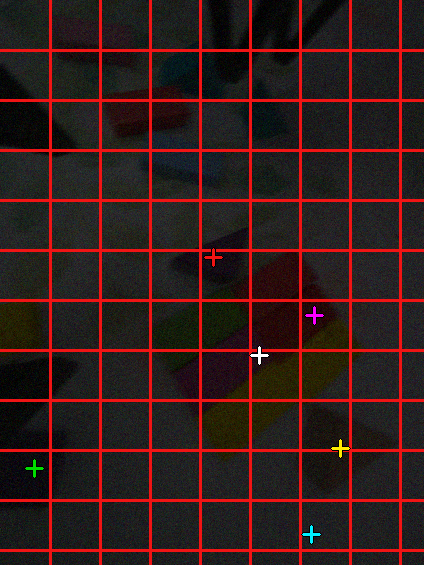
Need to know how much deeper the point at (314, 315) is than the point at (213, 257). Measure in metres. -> 0.027 m
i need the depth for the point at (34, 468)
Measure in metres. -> 0.136 m
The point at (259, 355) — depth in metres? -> 0.171 m
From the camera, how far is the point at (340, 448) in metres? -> 0.162 m
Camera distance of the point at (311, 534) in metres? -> 0.180 m
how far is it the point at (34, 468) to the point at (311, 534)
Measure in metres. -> 0.168 m
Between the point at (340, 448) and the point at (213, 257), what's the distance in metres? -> 0.137 m
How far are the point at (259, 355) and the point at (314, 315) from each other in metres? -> 0.050 m
